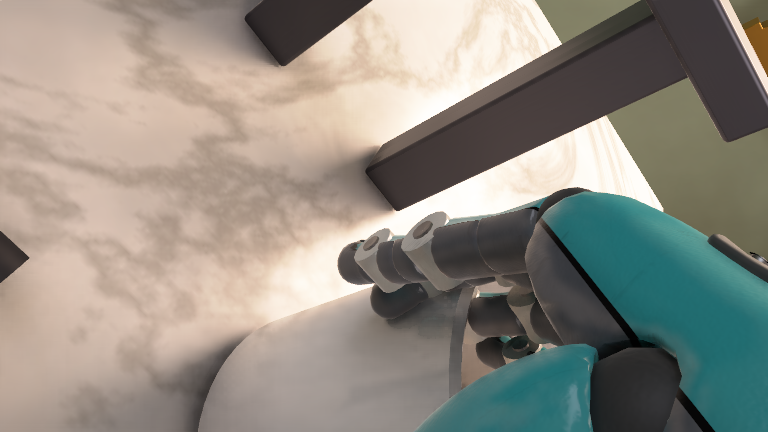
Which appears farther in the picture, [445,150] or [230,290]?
[445,150]

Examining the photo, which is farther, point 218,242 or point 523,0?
point 523,0

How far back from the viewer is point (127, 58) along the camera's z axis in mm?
205

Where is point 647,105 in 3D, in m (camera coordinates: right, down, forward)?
(0.662, -0.278, 1.591)

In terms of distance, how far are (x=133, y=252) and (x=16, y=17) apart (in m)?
0.07

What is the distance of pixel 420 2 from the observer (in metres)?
0.38

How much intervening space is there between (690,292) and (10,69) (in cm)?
18.1

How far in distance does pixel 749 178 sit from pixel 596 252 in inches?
70.43

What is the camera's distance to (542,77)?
0.23 meters

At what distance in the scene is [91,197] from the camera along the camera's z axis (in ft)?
0.59

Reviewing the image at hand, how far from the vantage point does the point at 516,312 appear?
125 mm

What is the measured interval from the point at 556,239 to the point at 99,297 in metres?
0.14

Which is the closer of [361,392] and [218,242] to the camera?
[361,392]

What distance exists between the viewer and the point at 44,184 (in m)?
0.17

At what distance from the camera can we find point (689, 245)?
6.8cm

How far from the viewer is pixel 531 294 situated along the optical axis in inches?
4.87

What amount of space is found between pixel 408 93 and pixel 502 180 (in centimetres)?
8.6

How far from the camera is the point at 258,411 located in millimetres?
157

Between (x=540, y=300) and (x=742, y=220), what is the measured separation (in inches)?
73.30

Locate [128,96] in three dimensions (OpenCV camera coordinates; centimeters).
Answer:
(-8.1, -3.8, 20.0)

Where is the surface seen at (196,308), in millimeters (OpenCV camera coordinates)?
(-57, 28, 192)

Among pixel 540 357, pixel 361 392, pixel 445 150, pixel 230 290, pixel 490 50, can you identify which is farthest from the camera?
pixel 490 50

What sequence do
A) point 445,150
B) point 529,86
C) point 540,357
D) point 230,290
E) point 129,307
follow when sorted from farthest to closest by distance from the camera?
point 445,150 > point 529,86 > point 230,290 > point 129,307 > point 540,357
